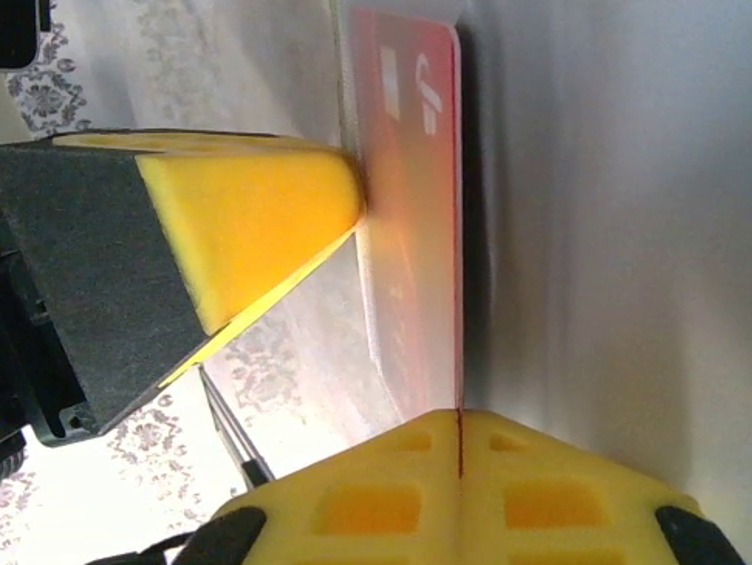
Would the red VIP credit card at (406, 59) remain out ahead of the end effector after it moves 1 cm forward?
Yes.
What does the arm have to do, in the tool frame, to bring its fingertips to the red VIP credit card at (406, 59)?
Left: 0.8 cm / up: 5.3 cm / forward: 2.8 cm.
